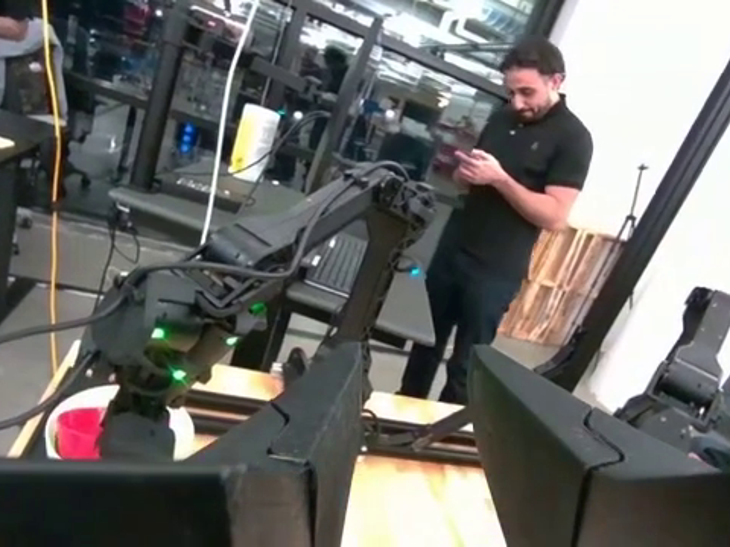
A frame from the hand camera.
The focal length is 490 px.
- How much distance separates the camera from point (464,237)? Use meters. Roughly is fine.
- about 1.6 m
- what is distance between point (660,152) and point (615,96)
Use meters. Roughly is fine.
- about 0.5 m
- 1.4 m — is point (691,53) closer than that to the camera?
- no
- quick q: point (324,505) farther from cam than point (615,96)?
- no
